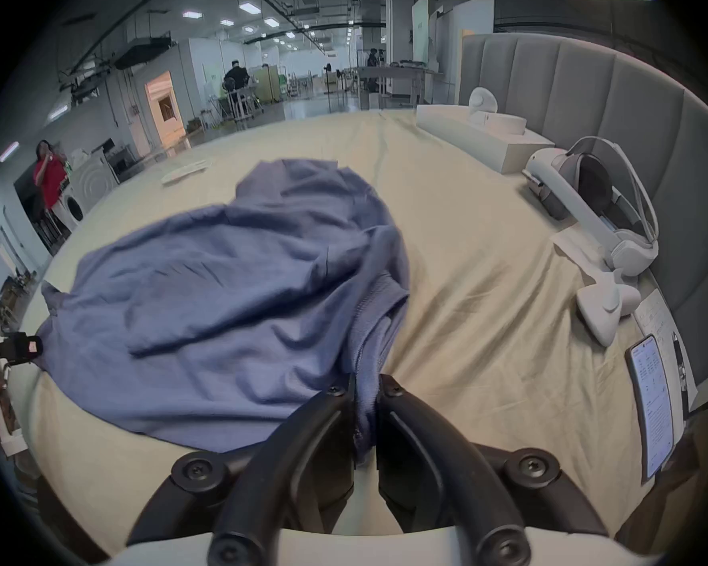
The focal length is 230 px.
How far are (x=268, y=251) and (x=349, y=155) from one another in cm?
26.0

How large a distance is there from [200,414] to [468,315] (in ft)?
0.682

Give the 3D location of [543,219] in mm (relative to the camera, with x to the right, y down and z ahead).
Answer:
(261, -88, 233)

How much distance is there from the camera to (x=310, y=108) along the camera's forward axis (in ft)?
11.637

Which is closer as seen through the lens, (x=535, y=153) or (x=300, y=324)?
(x=300, y=324)

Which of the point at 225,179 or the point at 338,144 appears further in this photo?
the point at 338,144

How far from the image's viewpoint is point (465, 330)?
0.154 metres

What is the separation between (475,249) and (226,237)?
268mm

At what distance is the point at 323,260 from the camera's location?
16.2 centimetres

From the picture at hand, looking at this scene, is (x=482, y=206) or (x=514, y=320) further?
(x=482, y=206)

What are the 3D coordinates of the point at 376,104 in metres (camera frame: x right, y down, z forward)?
(0.317, -2.763, 2.806)

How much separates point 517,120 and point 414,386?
0.588 meters

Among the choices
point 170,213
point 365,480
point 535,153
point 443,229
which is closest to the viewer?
point 365,480

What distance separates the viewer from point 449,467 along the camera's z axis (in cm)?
4.4

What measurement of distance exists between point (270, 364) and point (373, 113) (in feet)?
2.730

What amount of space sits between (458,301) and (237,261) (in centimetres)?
19.9

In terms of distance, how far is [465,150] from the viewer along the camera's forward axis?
366mm

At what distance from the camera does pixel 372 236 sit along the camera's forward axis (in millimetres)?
174

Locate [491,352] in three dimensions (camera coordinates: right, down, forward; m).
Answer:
(0.099, 0.051, 0.140)

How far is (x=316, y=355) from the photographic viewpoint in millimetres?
141

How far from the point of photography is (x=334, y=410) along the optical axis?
7.5 cm

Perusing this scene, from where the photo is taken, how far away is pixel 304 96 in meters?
4.553

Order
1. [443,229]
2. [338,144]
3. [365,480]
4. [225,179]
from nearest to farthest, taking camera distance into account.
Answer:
[365,480] < [443,229] < [225,179] < [338,144]
